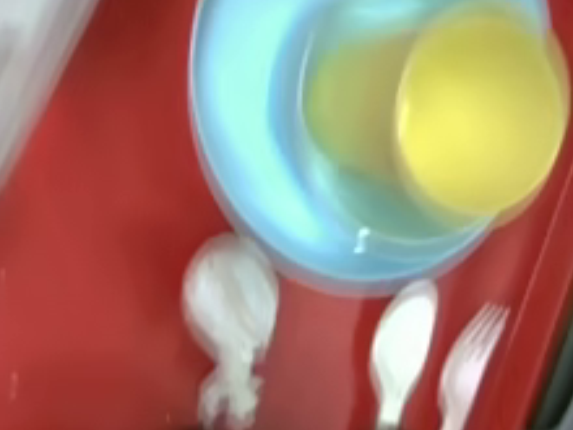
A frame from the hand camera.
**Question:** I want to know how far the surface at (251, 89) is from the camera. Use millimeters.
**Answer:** around 337 mm

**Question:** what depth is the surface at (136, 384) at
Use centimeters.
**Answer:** around 34.4 cm

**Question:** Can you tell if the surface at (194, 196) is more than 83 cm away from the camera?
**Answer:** no

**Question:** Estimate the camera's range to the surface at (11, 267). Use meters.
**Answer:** around 0.313 m

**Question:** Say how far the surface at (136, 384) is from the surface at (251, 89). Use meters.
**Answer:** around 0.127 m

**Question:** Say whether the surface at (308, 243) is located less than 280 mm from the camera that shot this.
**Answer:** no

